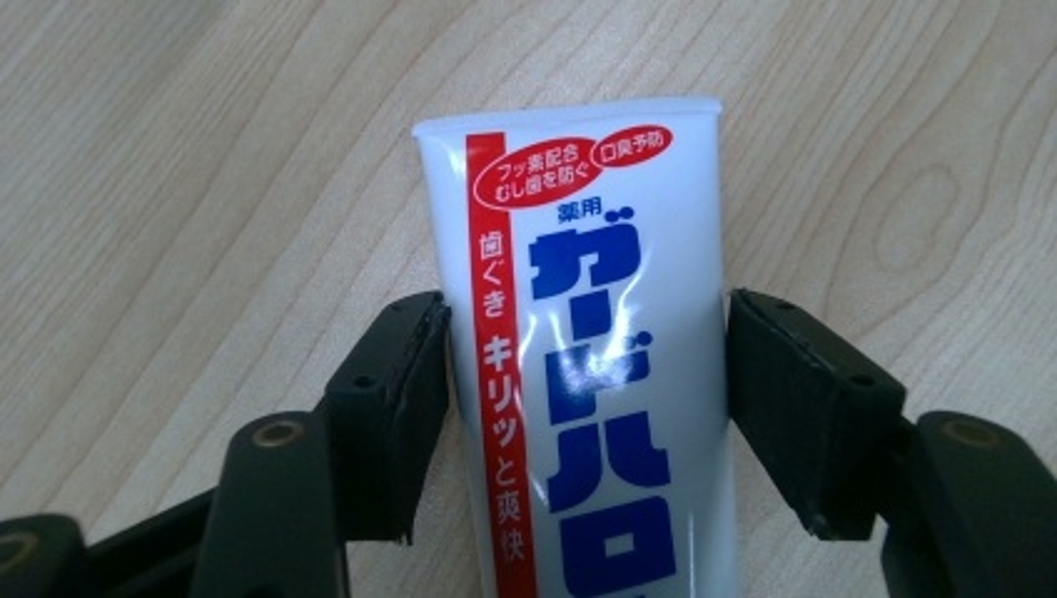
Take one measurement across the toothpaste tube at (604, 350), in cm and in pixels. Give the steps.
Physical span ≈ 4.2 cm
Endpoints: (456, 356), (722, 346)
Span in pixels = √((722 - 456)² + (356 - 346)²) = 266 px
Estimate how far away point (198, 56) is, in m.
0.118
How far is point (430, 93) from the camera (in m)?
0.116
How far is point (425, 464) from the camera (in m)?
0.084
